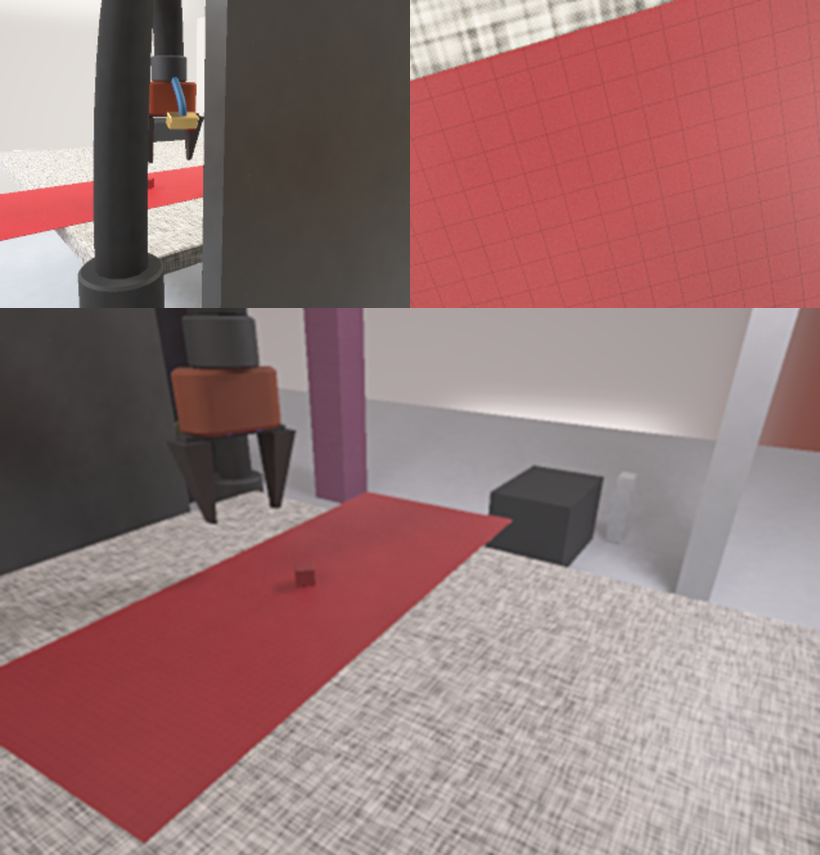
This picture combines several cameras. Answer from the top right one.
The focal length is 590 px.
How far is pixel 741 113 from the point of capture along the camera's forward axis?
15.4 cm

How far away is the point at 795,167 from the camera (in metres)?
0.160

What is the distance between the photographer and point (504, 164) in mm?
149

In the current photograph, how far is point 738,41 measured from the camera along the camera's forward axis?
150 mm

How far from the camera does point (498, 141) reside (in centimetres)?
14.7
